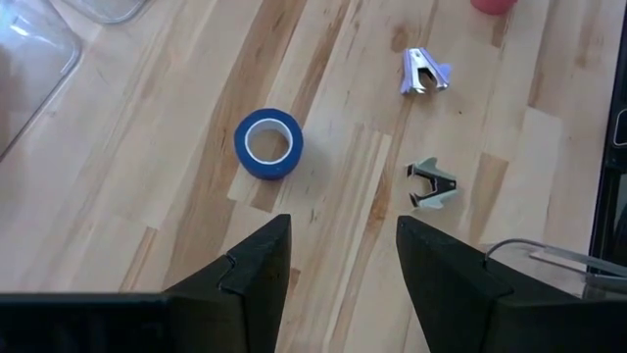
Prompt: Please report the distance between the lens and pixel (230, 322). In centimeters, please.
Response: Approximately 5.1 cm.

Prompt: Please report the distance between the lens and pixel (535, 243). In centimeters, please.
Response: Approximately 31.0 cm.

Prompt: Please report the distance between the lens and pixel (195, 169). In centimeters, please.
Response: Approximately 29.4 cm.

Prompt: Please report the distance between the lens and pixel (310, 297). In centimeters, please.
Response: Approximately 28.3 cm.

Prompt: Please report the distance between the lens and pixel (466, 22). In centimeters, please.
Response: Approximately 35.6 cm.

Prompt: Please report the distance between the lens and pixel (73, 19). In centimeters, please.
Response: Approximately 31.0 cm.

